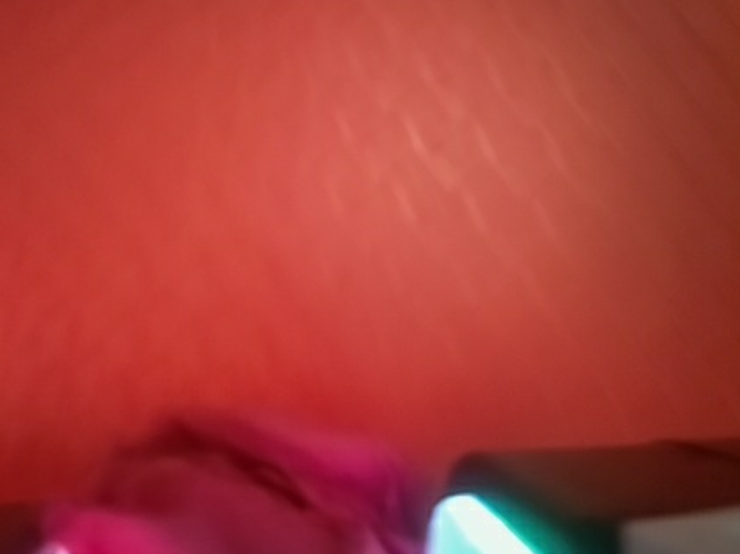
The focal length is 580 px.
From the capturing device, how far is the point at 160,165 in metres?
0.112

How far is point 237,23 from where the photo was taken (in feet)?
0.377

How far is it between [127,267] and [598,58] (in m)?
0.101

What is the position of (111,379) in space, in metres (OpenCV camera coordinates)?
(-0.051, 0.020, 0.107)

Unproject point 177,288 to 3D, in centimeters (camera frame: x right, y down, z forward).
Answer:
(-3.7, 0.2, 11.0)

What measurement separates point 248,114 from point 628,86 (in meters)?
0.074

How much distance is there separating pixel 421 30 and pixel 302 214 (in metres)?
0.043

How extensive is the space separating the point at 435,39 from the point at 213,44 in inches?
1.71

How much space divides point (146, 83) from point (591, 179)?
8.9 centimetres

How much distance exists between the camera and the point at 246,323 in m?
0.111

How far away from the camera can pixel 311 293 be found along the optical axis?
0.113 m

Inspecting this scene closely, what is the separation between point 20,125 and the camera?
0.109 m

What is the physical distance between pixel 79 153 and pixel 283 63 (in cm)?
4.4

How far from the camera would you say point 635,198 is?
0.395ft

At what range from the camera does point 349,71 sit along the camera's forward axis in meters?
0.117

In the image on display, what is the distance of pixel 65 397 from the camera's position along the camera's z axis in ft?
0.347

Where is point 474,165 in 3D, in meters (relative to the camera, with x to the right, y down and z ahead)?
(0.020, -0.021, 0.118)

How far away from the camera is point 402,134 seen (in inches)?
4.60
